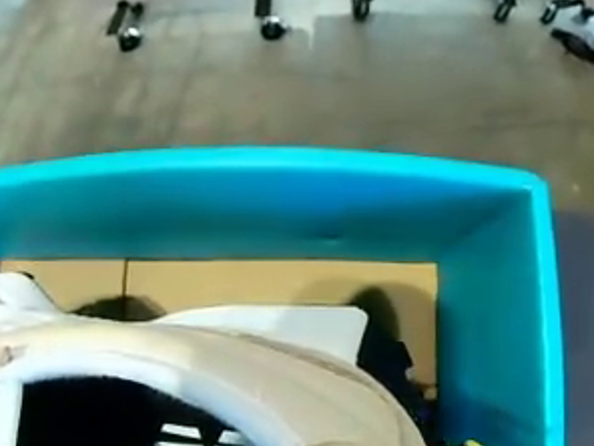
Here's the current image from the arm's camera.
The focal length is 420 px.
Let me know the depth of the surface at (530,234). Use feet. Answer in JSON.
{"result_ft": 0.4}
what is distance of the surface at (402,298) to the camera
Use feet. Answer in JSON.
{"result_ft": 0.8}
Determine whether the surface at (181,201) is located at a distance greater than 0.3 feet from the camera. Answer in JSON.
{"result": true}
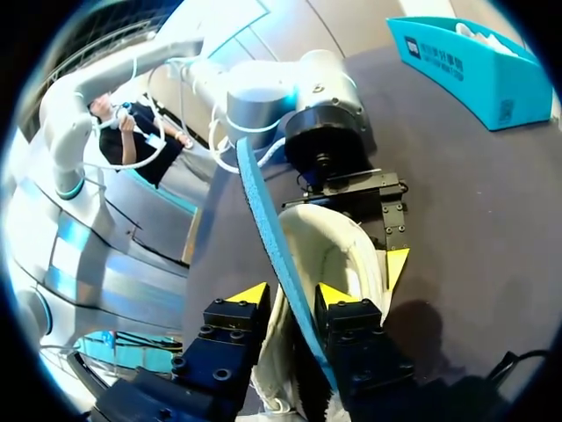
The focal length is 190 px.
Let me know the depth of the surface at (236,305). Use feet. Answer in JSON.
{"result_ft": 0.3}
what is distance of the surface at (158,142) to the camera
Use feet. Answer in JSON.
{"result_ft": 2.7}
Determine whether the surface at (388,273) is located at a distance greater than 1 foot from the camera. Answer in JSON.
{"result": false}
